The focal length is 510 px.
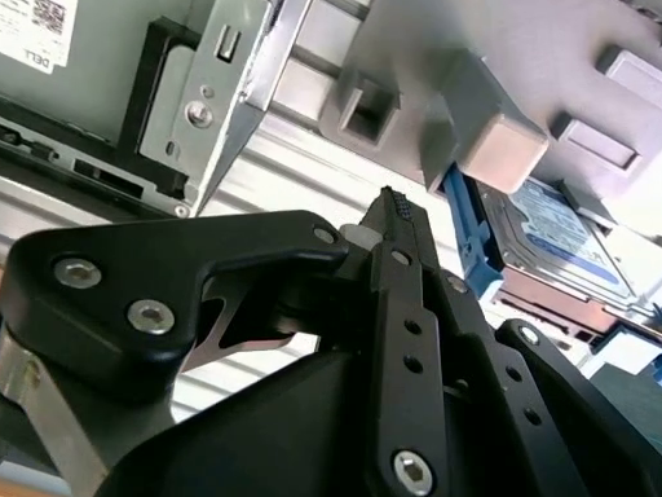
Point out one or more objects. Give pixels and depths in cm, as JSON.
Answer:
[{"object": "disk", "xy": [555, 225], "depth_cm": 28.3}]

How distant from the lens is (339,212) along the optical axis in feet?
1.27

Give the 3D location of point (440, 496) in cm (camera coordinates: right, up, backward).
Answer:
(1.3, -3.0, -6.1)

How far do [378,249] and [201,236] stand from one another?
0.142ft

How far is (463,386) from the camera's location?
96mm

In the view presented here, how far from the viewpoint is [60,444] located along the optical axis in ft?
0.24

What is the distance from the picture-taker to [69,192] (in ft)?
0.66

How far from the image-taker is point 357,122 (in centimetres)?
31.7

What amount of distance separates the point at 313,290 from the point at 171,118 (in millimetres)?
105

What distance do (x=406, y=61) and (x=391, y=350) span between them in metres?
0.28

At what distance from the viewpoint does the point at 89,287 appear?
0.247 feet

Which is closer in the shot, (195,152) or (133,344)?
(133,344)

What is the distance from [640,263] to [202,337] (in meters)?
0.40

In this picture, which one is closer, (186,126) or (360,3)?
(186,126)

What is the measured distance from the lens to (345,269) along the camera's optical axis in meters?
0.12

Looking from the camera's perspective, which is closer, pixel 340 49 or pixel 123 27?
pixel 123 27

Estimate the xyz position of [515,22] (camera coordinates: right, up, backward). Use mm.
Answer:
(111, 136, -303)

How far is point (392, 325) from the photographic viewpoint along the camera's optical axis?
9.0 cm
